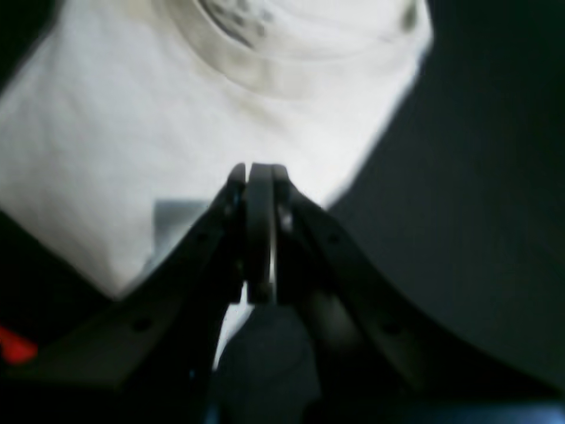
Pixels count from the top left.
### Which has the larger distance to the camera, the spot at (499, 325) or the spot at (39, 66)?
The spot at (499, 325)

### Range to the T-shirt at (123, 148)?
20.4cm

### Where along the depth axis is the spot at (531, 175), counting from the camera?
22.4cm

